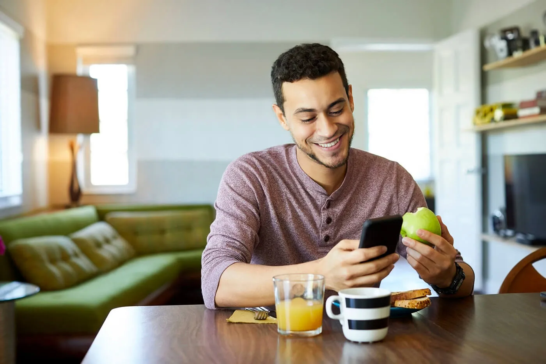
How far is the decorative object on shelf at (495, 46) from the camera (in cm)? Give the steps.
Edges: (486, 36), (508, 56)
Physical size ~ 23.4 cm
Size in the image = sqrt((508 - 486)**2 + (56 - 36)**2) = 30 px
Focal length ~ 570 px
Depth = focal length * physical size / size in the image = 570 * 23.4 / 30 = 444.6 cm
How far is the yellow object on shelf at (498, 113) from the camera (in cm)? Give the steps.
Edges: (473, 116), (517, 108)
Physical size ~ 34.9 cm
Size in the image = sqrt((517 - 473)**2 + (116 - 108)**2) = 45 px
Depth = focal length * physical size / size in the image = 570 * 34.9 / 45 = 442.1 cm
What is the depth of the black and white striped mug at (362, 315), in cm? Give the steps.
Edges: (325, 309), (390, 309)
Physical size ~ 11.3 cm
Size in the image = 390 - 325 = 65 px
Depth = focal length * physical size / size in the image = 570 * 11.3 / 65 = 99.1 cm
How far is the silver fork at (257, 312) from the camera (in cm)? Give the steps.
Edges: (245, 310), (266, 308)
Physical size ~ 4.3 cm
Size in the image = sqrt((266 - 245)**2 + (310 - 308)**2) = 21 px
Depth = focal length * physical size / size in the image = 570 * 4.3 / 21 = 116.7 cm
